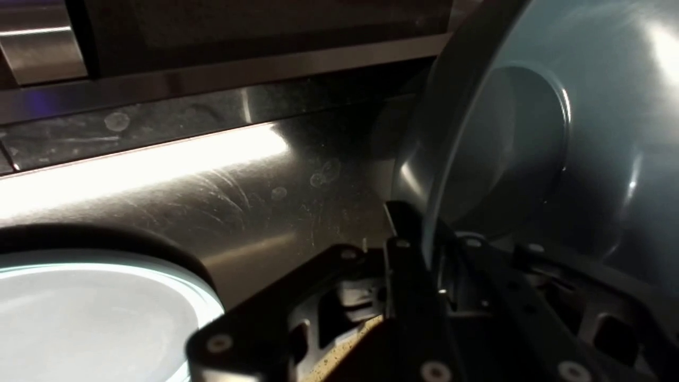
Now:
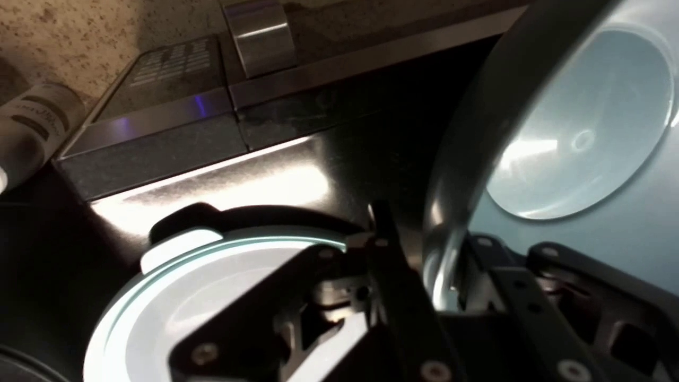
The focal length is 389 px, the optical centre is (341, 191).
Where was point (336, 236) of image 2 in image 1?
[131, 260]
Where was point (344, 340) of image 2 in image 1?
[150, 350]
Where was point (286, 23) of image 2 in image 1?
[70, 27]
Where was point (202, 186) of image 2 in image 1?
out of view
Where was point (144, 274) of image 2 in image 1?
out of view
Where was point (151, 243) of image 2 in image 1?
out of view
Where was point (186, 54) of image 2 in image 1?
out of view
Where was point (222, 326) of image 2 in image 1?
on the gripper
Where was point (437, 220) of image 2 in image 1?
moved
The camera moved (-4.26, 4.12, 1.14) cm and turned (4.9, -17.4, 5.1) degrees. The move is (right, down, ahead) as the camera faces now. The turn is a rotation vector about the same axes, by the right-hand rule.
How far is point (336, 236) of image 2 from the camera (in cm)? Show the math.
In image 1: (131, 260)
Lens distortion: small
Without the rotation = (131, 260) rotated by (-4.9, 17.4, -5.1) degrees = (271, 298)
Shift in x = 271 − 336 = -65 px
Pixels from centre = 271 − 341 = -70 px
Depth = (focal length × move right − pixels from centre × move ahead) / shift = (389 × (-4.26) − (-70) × 1.14) / (-65) = (-1657.14 − (-79.8)) / (-65) = -1577.34 / (-65) = 24.3 cm
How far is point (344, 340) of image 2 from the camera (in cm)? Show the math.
In image 1: (150, 350)
Lens distortion: small
Without the rotation = (150, 350) rotated by (-4.9, 17.4, -5.1) degrees = (292, 385)
Shift in x = 292 − 344 = -52 px
Pixels from centre = 292 − 341 = -49 px
Depth = (focal length × move right − pixels from centre × move ahead) / shift = (389 × (-4.26) − (-49) × 1.14) / (-52) = (-1657.14 − (-55.86)) / (-52) = -1601.28 / (-52) = 30.8 cm
